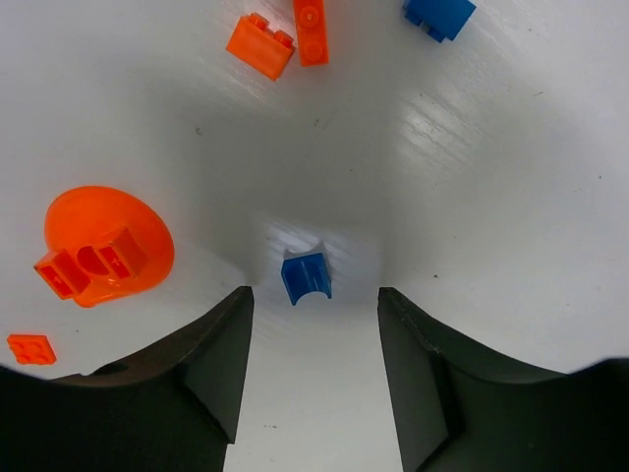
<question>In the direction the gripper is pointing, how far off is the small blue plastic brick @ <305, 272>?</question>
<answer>6mm</answer>
